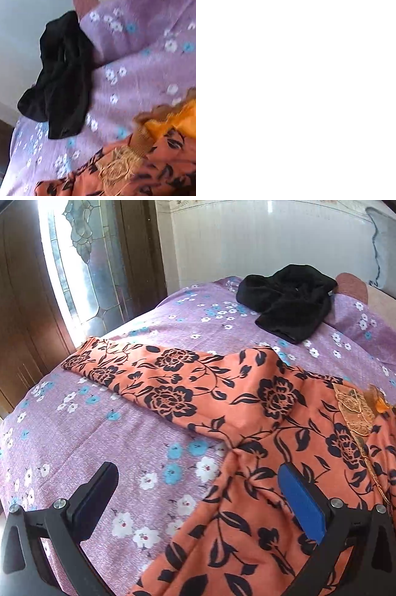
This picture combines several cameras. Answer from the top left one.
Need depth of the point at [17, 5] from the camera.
The camera is separated from the point at [17, 5] by 76.2cm.
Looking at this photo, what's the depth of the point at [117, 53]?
Relative to the camera, the point at [117, 53] sits at a depth of 49.9cm.
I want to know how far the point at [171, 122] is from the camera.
Seen from the camera, the point at [171, 122] lies at a depth of 26.6cm.
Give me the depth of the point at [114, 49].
The point at [114, 49] appears at a camera distance of 49.5cm.
